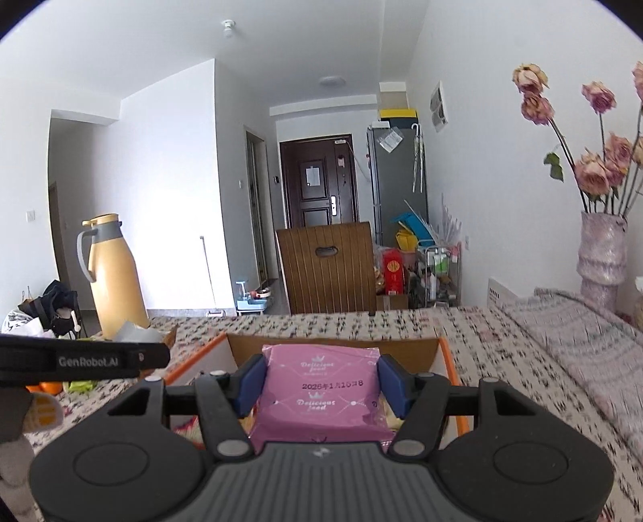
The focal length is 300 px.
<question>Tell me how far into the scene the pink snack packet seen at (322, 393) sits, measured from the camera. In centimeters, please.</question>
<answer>11.4 cm</answer>
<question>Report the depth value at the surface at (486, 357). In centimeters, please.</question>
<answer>42.1 cm</answer>
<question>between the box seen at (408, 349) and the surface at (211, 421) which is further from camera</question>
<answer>the box seen at (408, 349)</answer>
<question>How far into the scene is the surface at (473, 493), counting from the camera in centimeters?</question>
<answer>3.9 cm</answer>
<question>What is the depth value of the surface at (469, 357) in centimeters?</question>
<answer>43.1 cm</answer>
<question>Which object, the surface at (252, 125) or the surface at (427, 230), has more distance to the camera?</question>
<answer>the surface at (252, 125)</answer>
